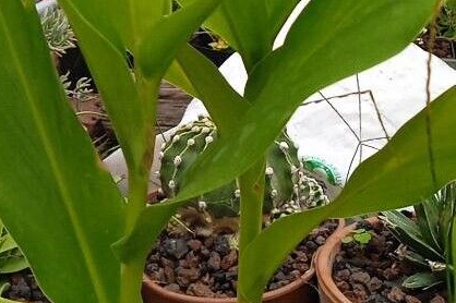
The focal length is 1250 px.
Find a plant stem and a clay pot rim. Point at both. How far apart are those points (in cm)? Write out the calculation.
Plant stem: pixel (134, 213), depth ≈ 87.9 cm
Clay pot rim: pixel (232, 300), depth ≈ 129.8 cm
Gap in the image plane ≈ 18.4 cm
Depth gap = 129.8 - 87.9 = 41.9 cm
Distance = √(gap in the image plane² + depth gap²) = √(18.4² + 41.9²) = 45.8 cm
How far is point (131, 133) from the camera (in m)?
0.875
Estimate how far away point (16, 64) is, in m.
0.903
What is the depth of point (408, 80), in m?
1.669
